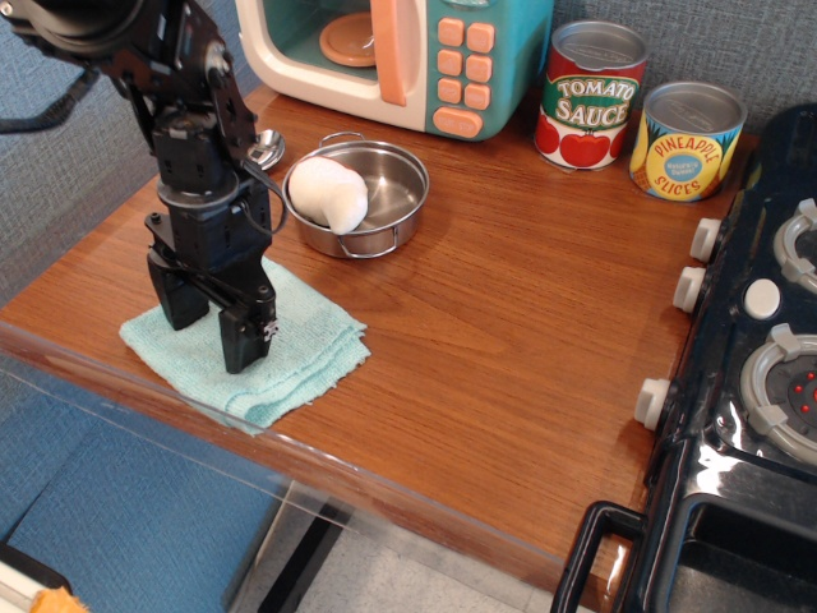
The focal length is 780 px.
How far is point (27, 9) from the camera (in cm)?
27.3
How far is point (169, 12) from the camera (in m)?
0.314
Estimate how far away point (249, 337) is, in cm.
41.9
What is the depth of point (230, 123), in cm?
36.7
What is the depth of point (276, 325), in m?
0.415
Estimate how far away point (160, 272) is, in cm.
43.8
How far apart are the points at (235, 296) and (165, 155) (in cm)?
8.7
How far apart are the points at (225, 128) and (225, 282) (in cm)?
8.3
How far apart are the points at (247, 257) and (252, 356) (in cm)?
6.1
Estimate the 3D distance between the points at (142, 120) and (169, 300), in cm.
12.1
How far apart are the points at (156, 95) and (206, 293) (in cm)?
11.1
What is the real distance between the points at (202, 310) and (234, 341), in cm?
7.2
